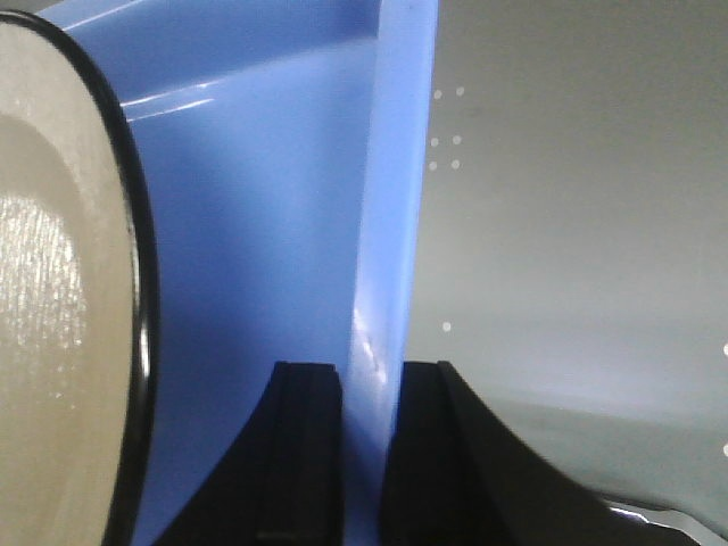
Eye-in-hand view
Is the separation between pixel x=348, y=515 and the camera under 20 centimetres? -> yes
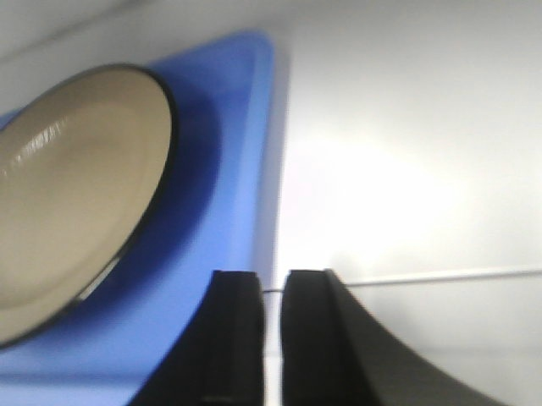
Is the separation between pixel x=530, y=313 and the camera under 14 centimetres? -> no
